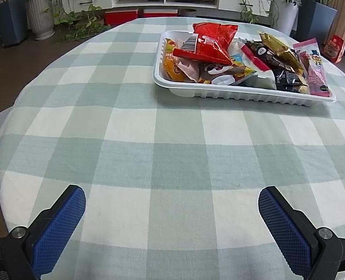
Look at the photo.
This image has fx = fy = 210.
How far away from the viewer does the table @ 164,148 sit?
A) 21.9 cm
B) 11.4 cm
C) 3.1 cm
D) 6.0 cm
=> A
Where along the depth axis is the spot at 233,62, counting from the camera?
A) 14.1 cm
B) 26.1 cm
C) 48.3 cm
=> B
How far from the table @ 164,148 is the spot at 12,227?
A) 17.7 cm
B) 32.1 cm
=> A
How far is the spot at 101,236 located from the spot at 139,143?
A) 33.2 cm
B) 58.7 cm
C) 10.6 cm
D) 18.7 cm
=> C
